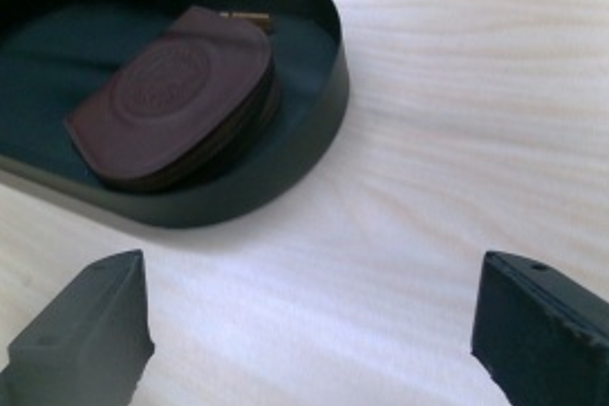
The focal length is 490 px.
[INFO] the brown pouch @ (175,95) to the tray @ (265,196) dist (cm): 6.9
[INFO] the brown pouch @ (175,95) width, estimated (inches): 4.2
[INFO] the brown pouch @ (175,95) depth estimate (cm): 23.7
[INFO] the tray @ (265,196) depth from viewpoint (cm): 22.2
